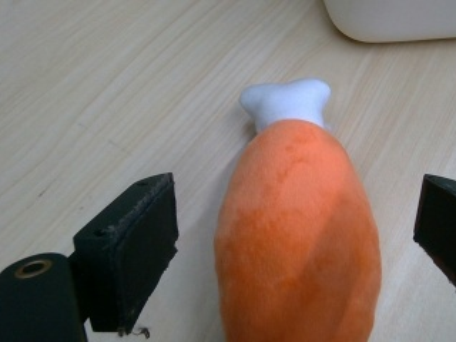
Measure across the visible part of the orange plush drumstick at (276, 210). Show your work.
Real size ~ 6.9 cm
Edge pixels: (220, 210), (369, 210)
Size in the image = 369 - 220 = 149 px
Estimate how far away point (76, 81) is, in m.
0.214
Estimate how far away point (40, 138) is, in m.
0.195
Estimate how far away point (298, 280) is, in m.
0.118
